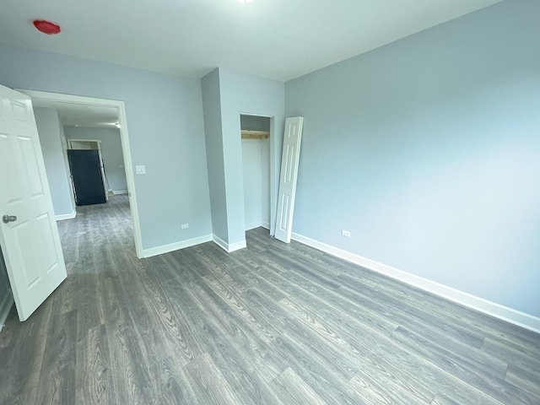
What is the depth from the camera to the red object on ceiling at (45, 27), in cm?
198.9
